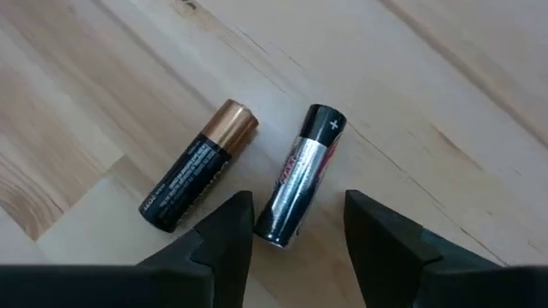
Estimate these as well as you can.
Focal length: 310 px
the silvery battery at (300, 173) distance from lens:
104mm
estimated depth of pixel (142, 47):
122mm
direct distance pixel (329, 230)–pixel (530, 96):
102mm
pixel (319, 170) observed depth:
106mm
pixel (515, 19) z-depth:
134mm
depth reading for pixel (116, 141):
116mm
